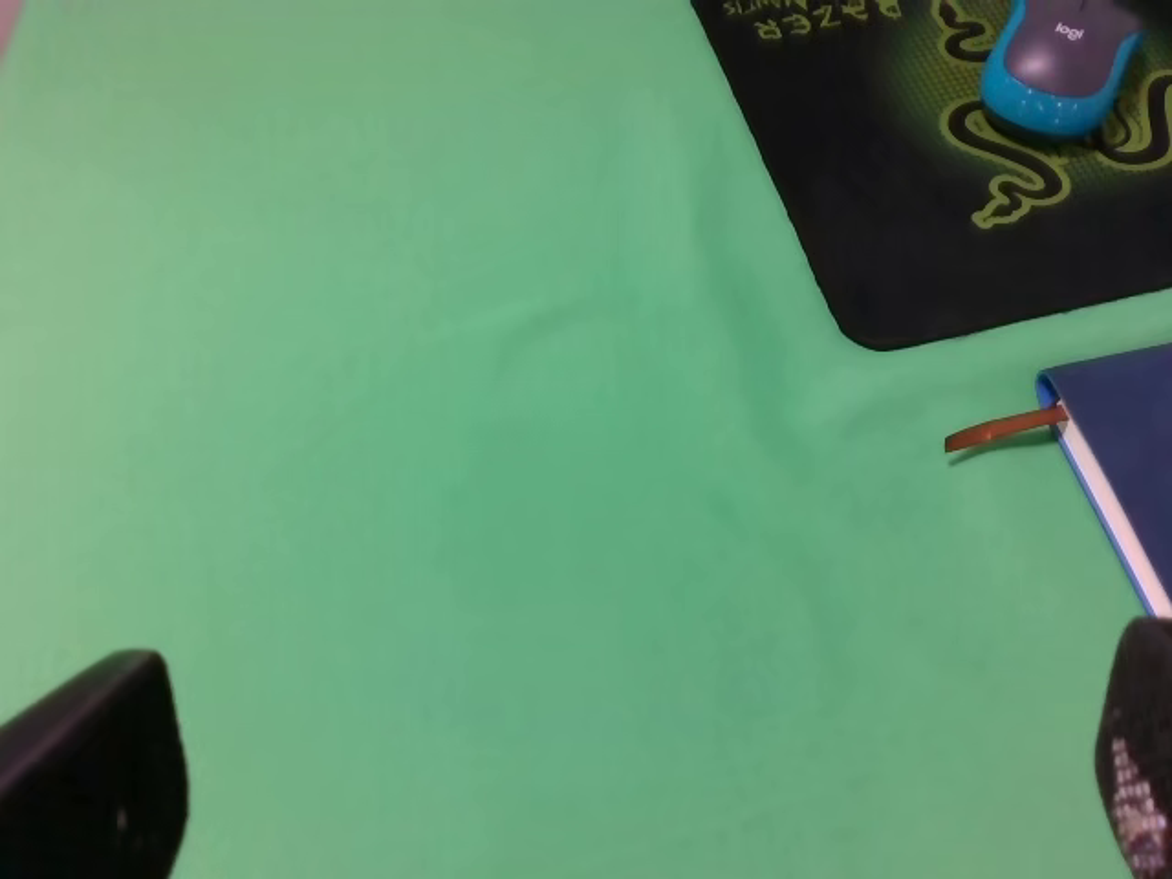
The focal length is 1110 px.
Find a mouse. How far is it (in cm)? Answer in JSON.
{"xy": [1052, 77], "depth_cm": 46.8}
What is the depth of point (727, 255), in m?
0.461
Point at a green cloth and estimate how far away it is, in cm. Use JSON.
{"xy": [442, 411], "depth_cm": 42.2}
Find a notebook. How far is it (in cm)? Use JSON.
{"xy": [1108, 403], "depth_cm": 40.5}
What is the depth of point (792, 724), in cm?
35.6
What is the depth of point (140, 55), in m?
0.533
